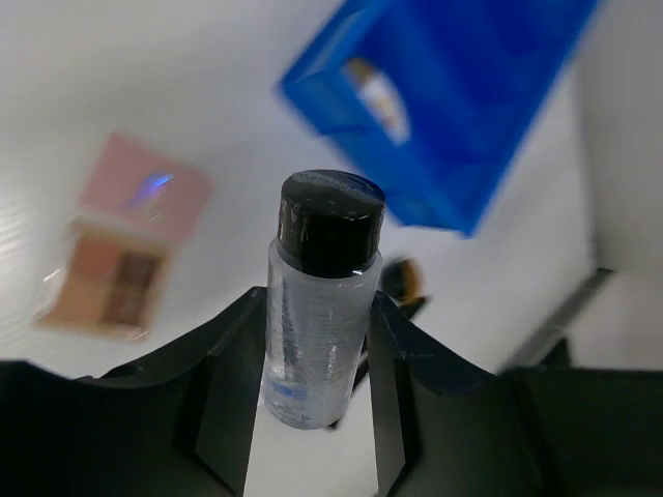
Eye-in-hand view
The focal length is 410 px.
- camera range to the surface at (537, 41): 0.44 m
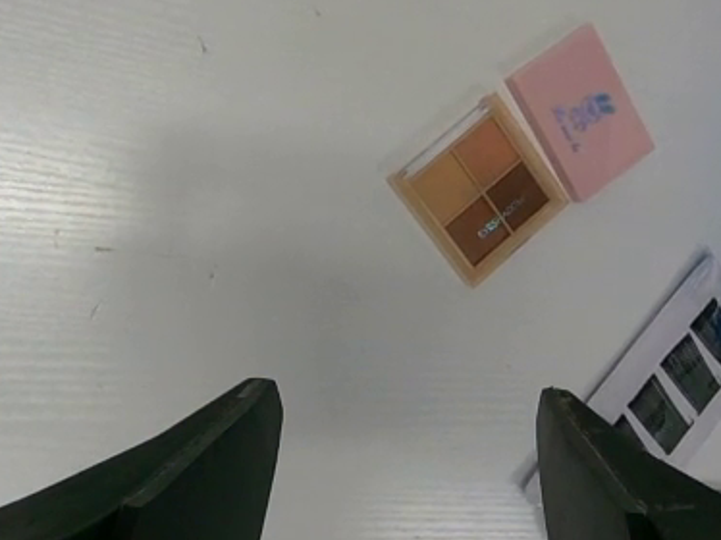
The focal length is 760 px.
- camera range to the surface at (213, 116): 0.34 m
